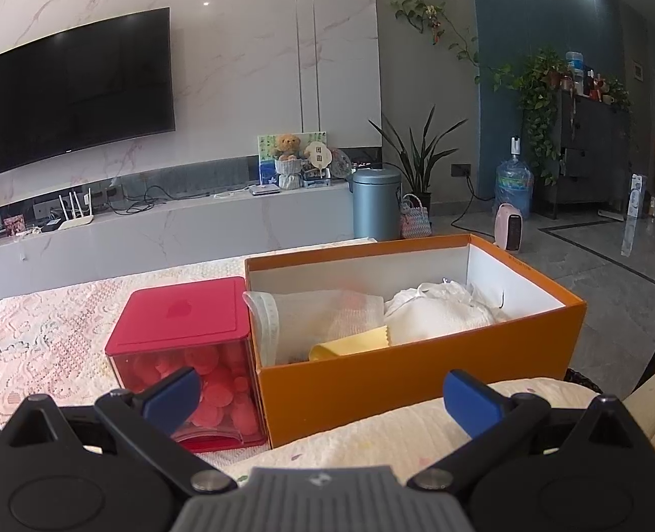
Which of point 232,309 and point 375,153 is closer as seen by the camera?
point 232,309

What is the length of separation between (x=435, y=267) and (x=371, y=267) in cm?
8.9

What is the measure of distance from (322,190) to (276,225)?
0.293 metres

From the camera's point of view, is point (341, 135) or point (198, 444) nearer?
point (198, 444)

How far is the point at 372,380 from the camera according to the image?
0.810 ft

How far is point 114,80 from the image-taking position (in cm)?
153.6

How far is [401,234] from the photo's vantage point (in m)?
1.991

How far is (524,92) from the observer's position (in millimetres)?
2254

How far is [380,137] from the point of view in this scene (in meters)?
2.183

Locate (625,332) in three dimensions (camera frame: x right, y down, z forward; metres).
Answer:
(1.131, 0.237, 1.098)

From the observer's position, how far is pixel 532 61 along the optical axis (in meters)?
2.168

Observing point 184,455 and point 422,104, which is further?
point 422,104

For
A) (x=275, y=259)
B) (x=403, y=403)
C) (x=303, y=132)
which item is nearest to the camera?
(x=403, y=403)

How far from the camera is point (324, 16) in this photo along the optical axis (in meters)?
1.826

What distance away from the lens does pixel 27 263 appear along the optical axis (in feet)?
5.039

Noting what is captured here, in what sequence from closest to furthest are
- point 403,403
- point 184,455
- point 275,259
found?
point 184,455 < point 403,403 < point 275,259

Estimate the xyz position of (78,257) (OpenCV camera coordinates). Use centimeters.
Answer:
(-126.2, -5.5, 163.2)

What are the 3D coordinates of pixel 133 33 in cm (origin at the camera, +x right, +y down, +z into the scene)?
(-97.0, -119.1, 147.4)

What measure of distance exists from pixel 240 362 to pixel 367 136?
2.083 metres

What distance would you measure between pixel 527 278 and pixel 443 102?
220.2 cm

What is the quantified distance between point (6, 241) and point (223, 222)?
1263 mm

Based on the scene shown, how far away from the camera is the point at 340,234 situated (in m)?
2.031

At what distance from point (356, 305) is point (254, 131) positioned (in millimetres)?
1835
